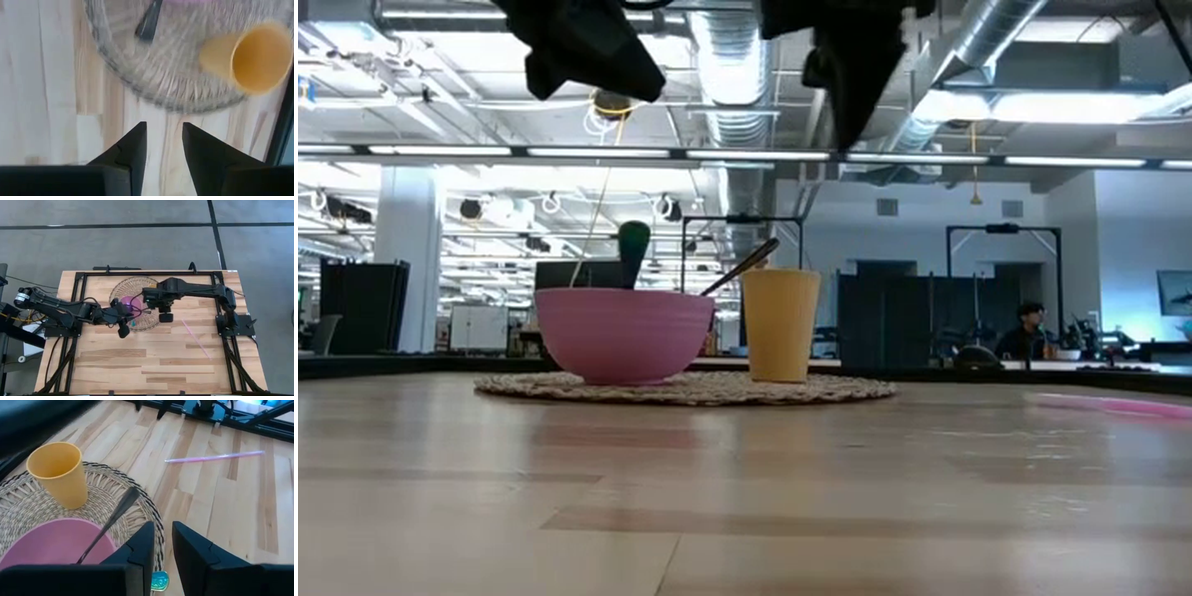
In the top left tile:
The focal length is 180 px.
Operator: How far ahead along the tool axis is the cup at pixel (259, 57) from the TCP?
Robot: 14.8 cm.
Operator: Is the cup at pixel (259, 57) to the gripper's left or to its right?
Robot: Right.
